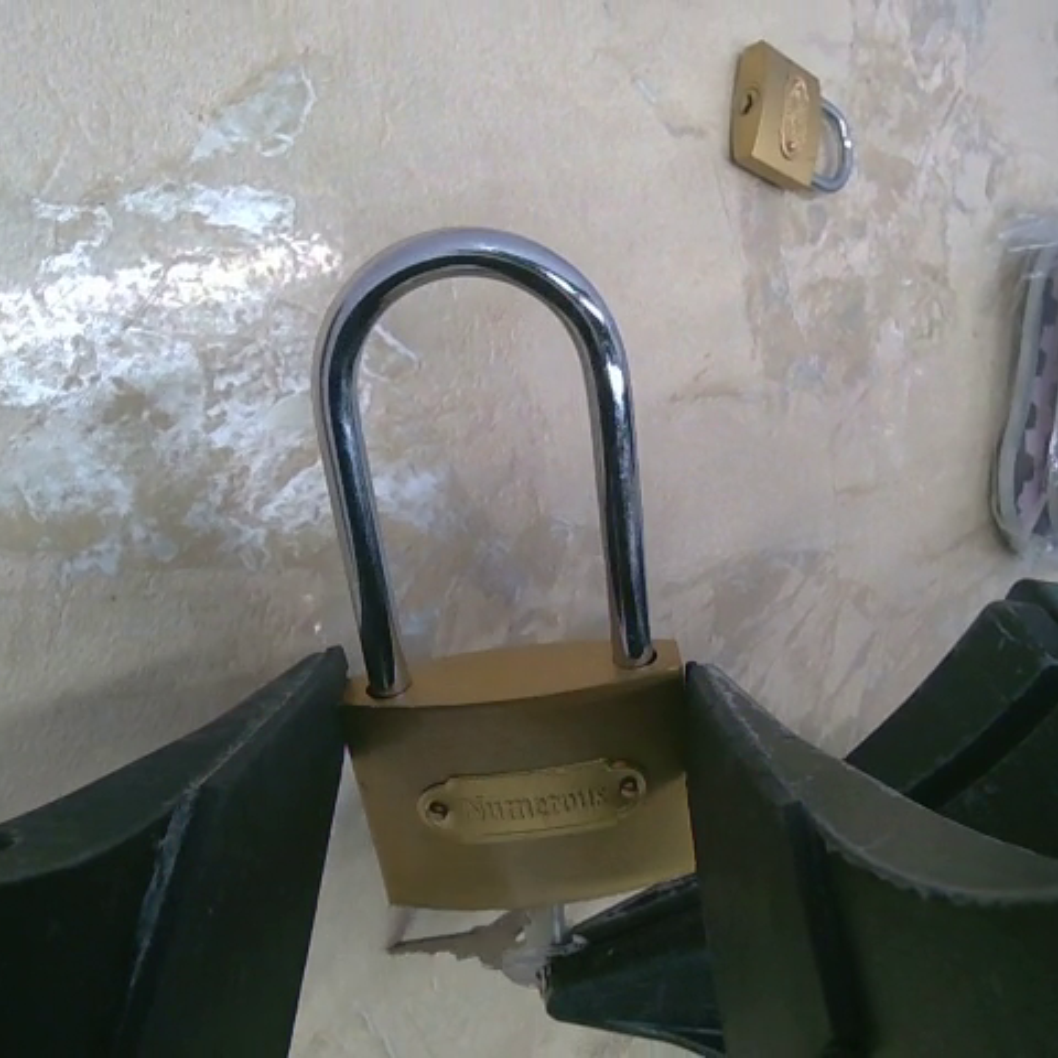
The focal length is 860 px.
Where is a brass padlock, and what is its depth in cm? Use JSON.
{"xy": [519, 772], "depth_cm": 13.8}
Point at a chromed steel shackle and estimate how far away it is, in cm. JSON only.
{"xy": [455, 252], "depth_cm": 11.0}
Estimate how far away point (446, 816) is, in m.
0.14
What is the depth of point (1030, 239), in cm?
38.4
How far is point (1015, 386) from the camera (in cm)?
40.6
